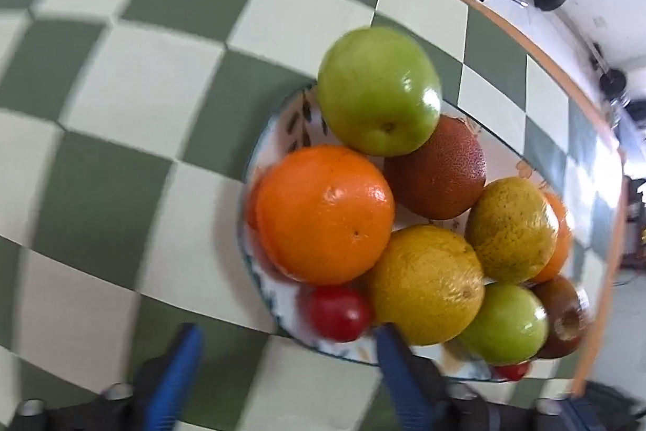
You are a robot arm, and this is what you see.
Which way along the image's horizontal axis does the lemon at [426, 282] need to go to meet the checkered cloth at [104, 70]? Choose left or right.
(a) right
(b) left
b
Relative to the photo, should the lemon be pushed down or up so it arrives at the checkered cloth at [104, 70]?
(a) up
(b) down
a
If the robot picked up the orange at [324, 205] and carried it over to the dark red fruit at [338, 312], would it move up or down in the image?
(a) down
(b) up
a
